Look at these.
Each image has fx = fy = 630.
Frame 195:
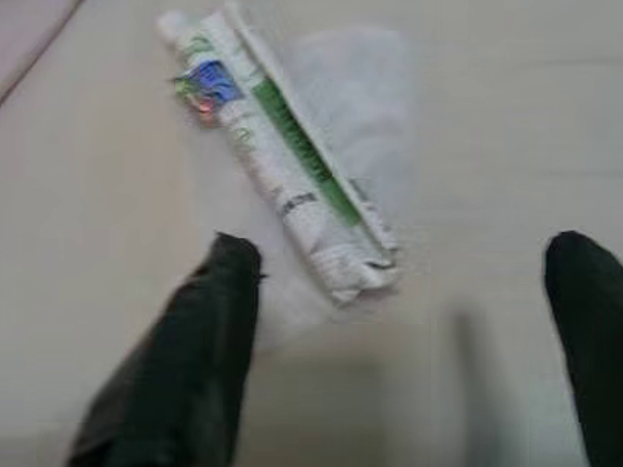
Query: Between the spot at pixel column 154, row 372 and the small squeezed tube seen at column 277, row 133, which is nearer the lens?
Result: the spot at pixel column 154, row 372
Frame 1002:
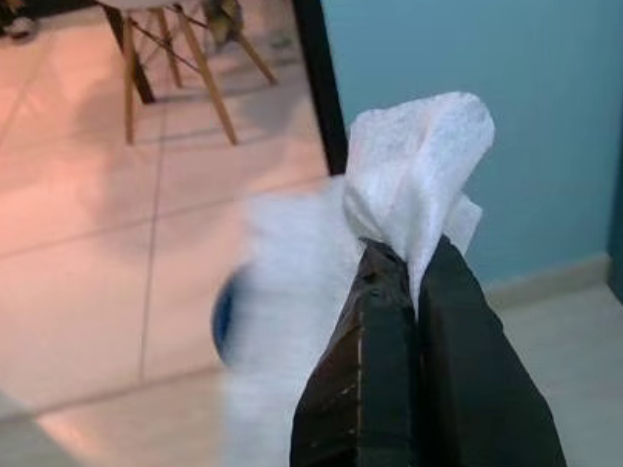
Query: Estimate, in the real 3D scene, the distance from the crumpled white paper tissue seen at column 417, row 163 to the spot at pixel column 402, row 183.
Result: 0.4 centimetres
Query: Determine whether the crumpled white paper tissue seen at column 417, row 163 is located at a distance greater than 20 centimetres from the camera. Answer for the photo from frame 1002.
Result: no
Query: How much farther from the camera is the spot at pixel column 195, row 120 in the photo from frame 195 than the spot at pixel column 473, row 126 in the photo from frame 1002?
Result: 12.0 centimetres
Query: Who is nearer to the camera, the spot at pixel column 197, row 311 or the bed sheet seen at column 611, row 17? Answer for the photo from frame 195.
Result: the spot at pixel column 197, row 311
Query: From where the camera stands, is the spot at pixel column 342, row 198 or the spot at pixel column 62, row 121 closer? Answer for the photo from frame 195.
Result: the spot at pixel column 342, row 198
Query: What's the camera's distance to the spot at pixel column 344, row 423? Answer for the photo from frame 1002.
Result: 6.5 centimetres
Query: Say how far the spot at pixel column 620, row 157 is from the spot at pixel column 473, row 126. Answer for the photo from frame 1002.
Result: 91.5 centimetres
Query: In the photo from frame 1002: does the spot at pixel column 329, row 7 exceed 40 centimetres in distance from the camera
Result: yes
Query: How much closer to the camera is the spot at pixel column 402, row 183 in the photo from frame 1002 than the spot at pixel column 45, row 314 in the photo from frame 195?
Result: 11.4 centimetres
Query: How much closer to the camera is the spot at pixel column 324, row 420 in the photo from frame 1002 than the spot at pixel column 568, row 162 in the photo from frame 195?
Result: 13.5 centimetres
